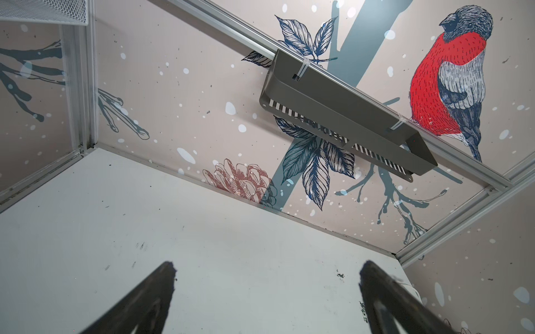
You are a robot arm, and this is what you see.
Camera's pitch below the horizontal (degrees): 31
